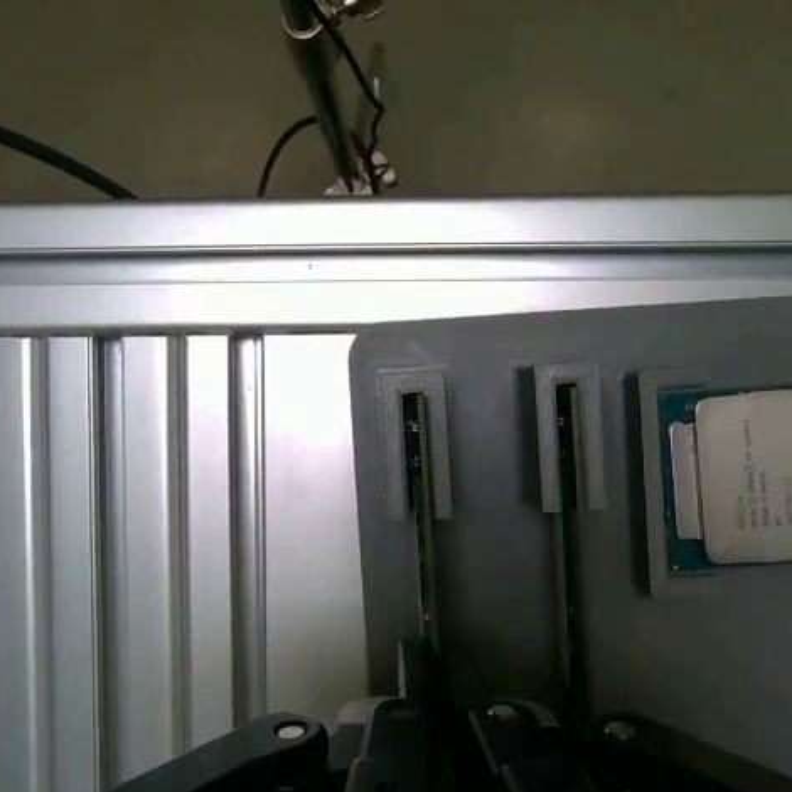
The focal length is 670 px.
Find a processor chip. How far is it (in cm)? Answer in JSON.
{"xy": [775, 447], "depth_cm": 16.3}
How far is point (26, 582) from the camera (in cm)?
19.0
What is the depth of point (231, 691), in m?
0.19
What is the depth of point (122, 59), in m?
1.05
